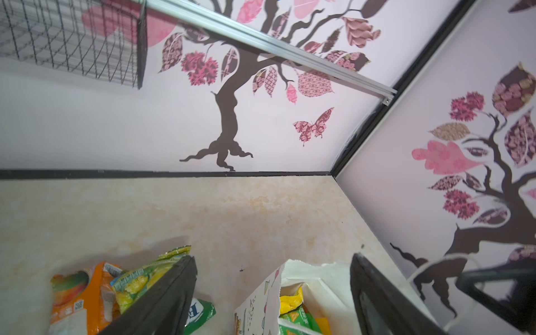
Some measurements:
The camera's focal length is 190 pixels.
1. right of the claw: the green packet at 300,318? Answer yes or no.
yes
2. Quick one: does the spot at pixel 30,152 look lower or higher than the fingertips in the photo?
higher
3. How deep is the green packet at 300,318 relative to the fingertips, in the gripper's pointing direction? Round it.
13 centimetres
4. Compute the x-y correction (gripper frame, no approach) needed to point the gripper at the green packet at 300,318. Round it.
right: 6 centimetres and down: 32 centimetres
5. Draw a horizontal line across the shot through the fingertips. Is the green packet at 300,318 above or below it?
below
